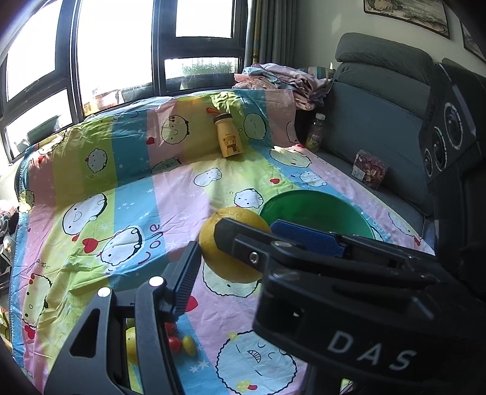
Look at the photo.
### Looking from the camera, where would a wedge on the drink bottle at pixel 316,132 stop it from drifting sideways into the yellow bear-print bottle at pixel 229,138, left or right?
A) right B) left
B)

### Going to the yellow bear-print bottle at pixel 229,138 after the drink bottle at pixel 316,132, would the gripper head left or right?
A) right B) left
B)

